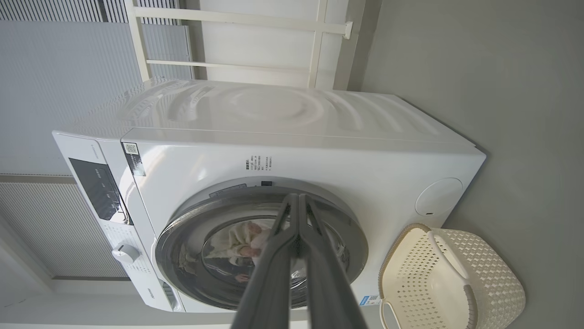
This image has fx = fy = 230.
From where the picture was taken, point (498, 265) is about 37.2 centimetres away.
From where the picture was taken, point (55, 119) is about 106.0 centimetres away.
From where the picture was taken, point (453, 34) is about 51.6 centimetres away.
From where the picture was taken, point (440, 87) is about 55.9 centimetres away.
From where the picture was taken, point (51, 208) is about 129.6 centimetres away.
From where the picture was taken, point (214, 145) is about 36.6 centimetres away.
